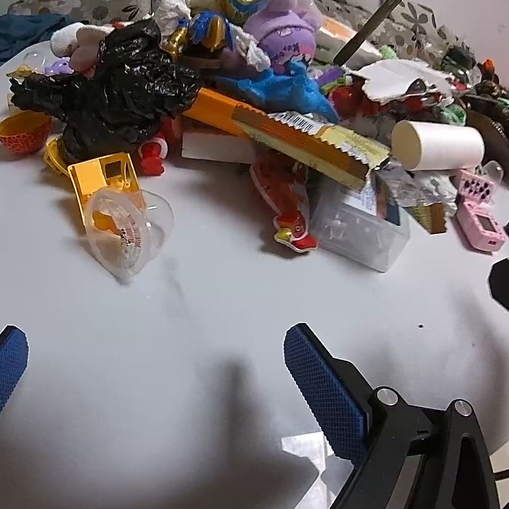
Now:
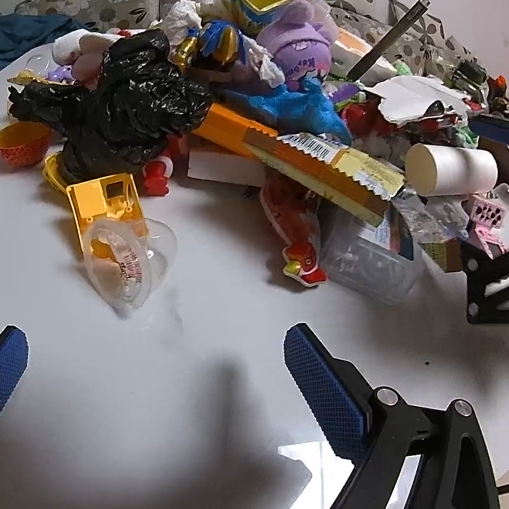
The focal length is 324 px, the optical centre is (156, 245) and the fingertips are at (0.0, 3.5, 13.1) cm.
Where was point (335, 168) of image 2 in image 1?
[318, 138]
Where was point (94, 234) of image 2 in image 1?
[95, 206]
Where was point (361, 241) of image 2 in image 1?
[348, 209]
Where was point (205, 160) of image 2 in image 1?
[198, 141]
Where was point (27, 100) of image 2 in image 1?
[28, 90]
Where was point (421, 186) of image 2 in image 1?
[407, 160]
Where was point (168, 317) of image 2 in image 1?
[168, 284]
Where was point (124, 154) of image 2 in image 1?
[121, 134]
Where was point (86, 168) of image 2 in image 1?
[86, 148]
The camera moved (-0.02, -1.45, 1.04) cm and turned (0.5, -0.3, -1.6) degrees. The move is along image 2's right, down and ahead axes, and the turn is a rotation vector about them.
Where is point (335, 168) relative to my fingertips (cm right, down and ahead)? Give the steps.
Match in image 1: (318, 138)
Lens distortion: too large to triangulate
Estimated depth ~ 13.6 cm
Right of the camera ~ 8.7 cm
Down from the camera ~ -3.7 cm
From the fingertips = (right, down, depth) - fingertips = (8.7, -3.7, 13.6) - (0.0, 3.5, 13.1) = (8.7, -7.2, 0.5) cm
Is that point where the fingertips would close? no
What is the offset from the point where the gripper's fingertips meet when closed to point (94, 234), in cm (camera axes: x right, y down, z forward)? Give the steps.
Match in image 1: (95, 206)
Lens distortion: small
Without the rotation = (95, 206) rotated by (-0.5, 0.3, 1.6) degrees = (98, 207)
Parallax in y = 207 - 234 = -27 px
Pixels from centre = 207 - 245 = -38 px
Depth = (focal length * move down - pixels from centre * move ahead) / parallax = (324 * (-1.45) - (-38) * 1.04) / (-27) = (-469.8 - (-39.52)) / (-27) = -430.28 / (-27) = 15.9 cm
Right of the camera = (x - centre x) * depth / focal length = (94 - 156) * 15.9 / 324 = -3.0 cm
Down from the camera = (y - centre y) * depth / focal length = (234 - 245) * 15.9 / 324 = -0.5 cm
From the fingertips = (right, down, depth) - fingertips = (-3.0, -0.5, 15.9) - (0.0, 3.5, 13.1) = (-3.0, -4.0, 2.8) cm
Is that point where the fingertips would close? no
